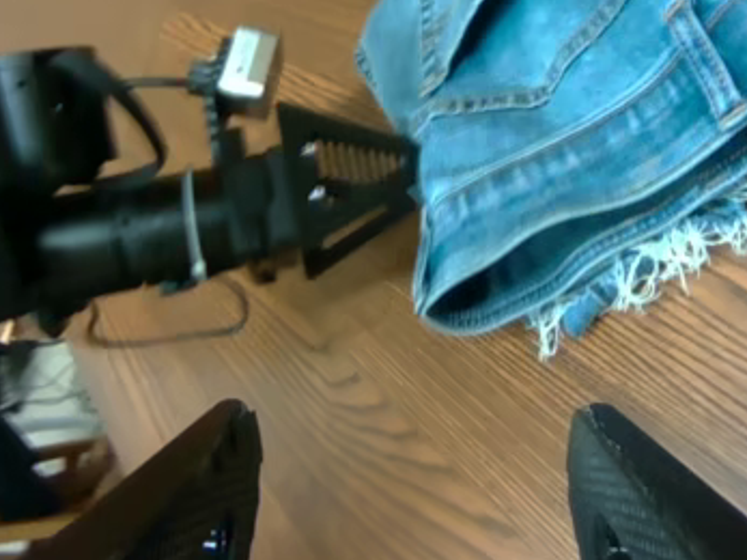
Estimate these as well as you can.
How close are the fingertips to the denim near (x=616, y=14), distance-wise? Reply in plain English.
Approximately 21.8 cm.
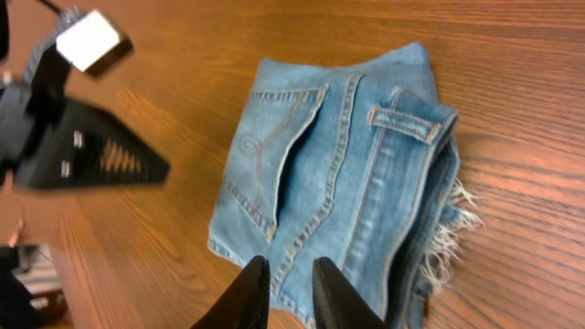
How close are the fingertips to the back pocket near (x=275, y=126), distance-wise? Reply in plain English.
Approximately 21.9 cm.
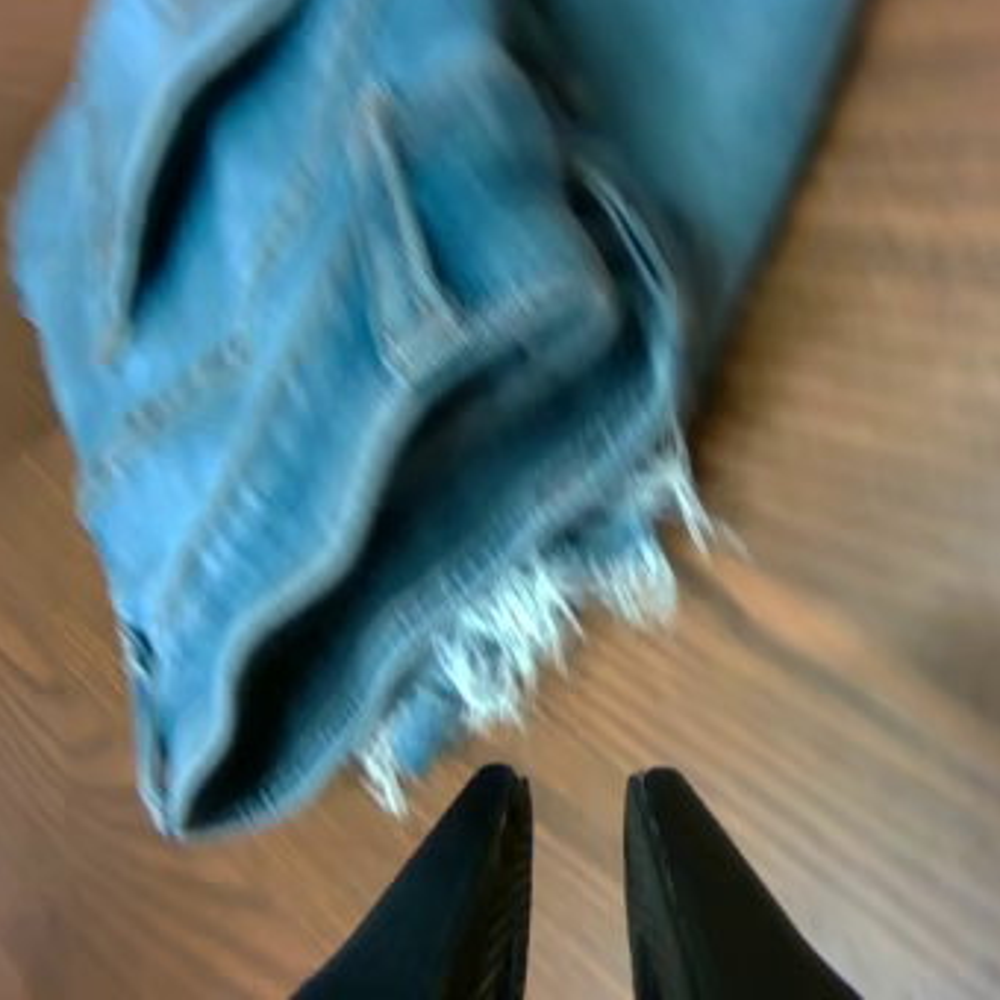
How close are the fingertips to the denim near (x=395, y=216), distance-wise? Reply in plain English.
Approximately 12.0 cm.
